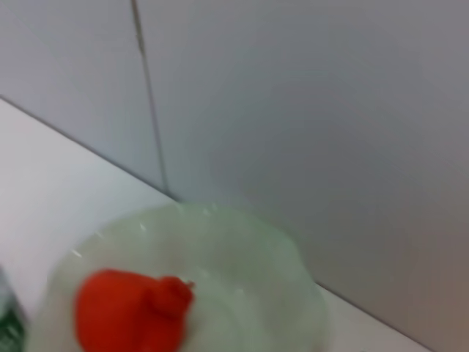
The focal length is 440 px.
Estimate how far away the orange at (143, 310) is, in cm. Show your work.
Physical size ≈ 8.0 cm
Endpoints: (75, 310), (187, 310)
Size in pixels = 187 - 75 = 112 px
Depth = focal length · physical size / size in pixels = 440 · 8.0 / 112 = 31.4 cm
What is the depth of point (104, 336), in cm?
31.0
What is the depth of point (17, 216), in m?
0.479
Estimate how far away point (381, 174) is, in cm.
30.1
